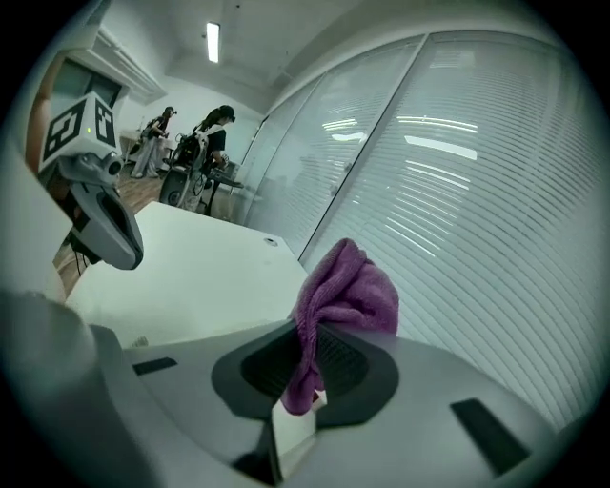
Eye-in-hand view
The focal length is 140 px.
more remote of the spot at 352,314 and the spot at 297,185	the spot at 297,185
the spot at 370,298 distance from viewpoint	3.9 inches
larger camera distance the spot at 318,210 or the spot at 364,290	the spot at 318,210
Euclidean distance the spot at 328,208 to the spot at 297,185	13.7 inches
